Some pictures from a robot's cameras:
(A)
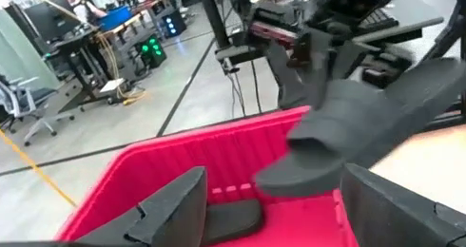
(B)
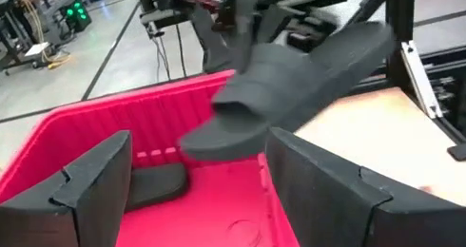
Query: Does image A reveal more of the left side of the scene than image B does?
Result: yes
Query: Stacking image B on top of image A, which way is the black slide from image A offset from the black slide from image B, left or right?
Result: right
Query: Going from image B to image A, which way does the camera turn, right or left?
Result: left
